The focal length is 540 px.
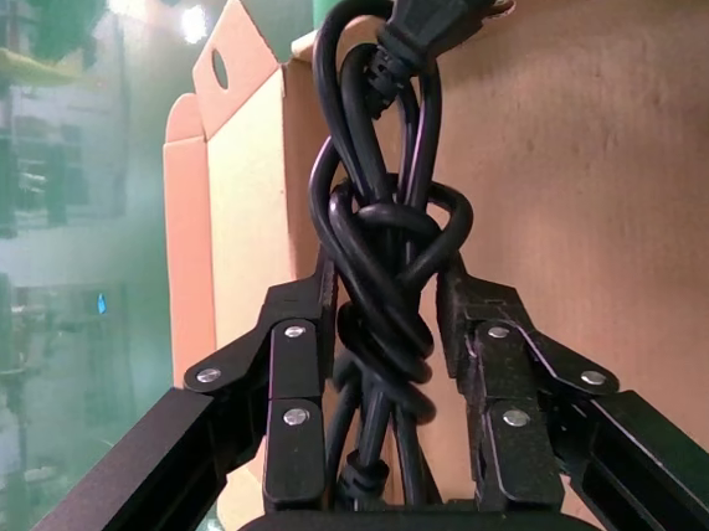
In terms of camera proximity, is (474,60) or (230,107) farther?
(230,107)

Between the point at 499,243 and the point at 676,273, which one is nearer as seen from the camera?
the point at 676,273

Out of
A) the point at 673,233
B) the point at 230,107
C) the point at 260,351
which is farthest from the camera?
the point at 230,107

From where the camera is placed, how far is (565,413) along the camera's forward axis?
0.112m

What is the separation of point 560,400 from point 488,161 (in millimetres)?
146

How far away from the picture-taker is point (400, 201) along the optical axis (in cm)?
15.3

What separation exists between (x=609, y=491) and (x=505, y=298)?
0.052 metres

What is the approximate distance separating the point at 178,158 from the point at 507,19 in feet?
0.917

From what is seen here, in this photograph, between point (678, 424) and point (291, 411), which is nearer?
point (291, 411)

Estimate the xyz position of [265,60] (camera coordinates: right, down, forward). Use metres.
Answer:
(-0.045, -0.104, 0.271)

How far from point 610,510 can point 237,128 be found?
0.949 ft

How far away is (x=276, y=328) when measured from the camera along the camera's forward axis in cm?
12.2

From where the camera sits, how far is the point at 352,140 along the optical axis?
0.150 meters

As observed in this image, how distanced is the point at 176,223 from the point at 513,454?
37.8 centimetres

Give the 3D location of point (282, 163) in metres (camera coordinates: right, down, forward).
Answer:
(-0.035, -0.050, 0.262)

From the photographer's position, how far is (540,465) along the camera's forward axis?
86 mm

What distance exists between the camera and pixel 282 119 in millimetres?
261

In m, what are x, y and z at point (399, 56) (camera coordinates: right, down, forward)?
(0.012, -0.055, 0.140)

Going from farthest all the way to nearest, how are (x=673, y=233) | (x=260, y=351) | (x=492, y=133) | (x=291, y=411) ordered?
(x=492, y=133) > (x=673, y=233) > (x=260, y=351) > (x=291, y=411)

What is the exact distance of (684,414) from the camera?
18.9 centimetres

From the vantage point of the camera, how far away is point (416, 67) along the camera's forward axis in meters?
0.142

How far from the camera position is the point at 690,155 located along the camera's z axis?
183 mm

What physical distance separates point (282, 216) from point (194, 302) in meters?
0.172
